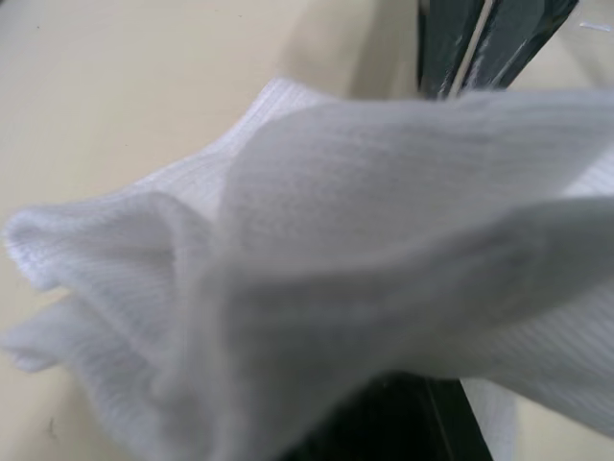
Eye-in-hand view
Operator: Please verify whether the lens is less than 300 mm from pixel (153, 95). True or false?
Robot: True
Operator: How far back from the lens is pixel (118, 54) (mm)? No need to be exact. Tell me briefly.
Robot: Its depth is about 165 mm.
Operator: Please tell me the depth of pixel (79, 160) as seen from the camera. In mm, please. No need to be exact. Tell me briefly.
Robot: It's about 130 mm away.
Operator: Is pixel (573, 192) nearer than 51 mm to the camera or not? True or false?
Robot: False
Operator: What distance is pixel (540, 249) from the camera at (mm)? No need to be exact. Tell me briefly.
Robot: Depth: 66 mm.
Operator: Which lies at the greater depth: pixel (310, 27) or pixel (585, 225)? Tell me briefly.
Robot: Pixel (310, 27), it's more distant.
